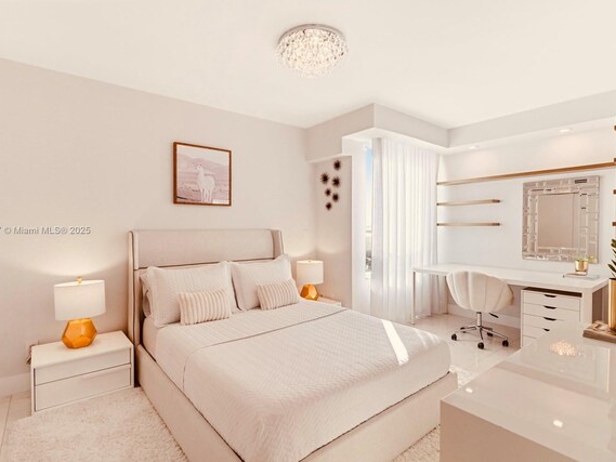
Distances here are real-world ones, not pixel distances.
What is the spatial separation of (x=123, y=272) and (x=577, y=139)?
4.94 m

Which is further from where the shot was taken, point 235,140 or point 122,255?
point 235,140

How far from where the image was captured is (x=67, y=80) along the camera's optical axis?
2.64 meters

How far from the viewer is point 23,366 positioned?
248 centimetres

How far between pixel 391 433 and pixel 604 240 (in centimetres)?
331

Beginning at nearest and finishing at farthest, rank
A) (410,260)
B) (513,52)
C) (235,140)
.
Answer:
(513,52)
(235,140)
(410,260)

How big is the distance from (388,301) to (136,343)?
2.79 m

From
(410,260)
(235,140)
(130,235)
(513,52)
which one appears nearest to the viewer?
(513,52)

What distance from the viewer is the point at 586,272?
337cm

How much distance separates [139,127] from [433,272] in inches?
140

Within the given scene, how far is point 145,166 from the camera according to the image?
9.97 ft

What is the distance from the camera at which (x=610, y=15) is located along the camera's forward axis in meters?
2.05

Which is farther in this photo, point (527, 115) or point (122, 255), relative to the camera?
point (527, 115)

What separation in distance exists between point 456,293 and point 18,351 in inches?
158

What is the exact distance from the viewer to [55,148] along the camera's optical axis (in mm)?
2596

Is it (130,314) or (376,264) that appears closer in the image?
(130,314)

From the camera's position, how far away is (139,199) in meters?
3.01

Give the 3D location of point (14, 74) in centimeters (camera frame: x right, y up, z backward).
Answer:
(-228, 122, -244)

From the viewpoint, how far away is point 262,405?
137 centimetres

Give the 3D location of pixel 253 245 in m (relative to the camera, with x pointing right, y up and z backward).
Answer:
(-0.62, -0.16, -3.64)

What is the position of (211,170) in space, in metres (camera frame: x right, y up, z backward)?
(-1.04, 0.65, -3.44)

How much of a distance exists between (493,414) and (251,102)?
329 cm

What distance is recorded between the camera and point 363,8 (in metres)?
1.94
